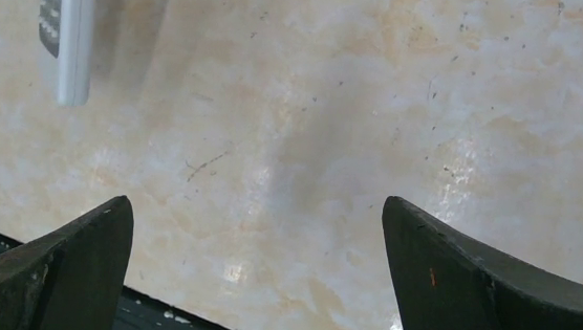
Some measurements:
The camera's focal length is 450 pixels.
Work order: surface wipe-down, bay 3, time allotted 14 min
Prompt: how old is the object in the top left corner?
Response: Can't tell its age from a photo.

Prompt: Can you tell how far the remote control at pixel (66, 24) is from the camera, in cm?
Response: 21

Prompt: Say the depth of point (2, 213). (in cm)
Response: 31

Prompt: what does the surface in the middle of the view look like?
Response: It's a glossy cream and tan marble-patterned surface with dark specks and scuffs.

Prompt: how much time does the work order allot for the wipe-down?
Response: It allots 14 min.

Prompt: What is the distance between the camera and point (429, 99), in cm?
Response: 26

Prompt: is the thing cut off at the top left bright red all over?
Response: No, it's white with a dark grey part, not red.

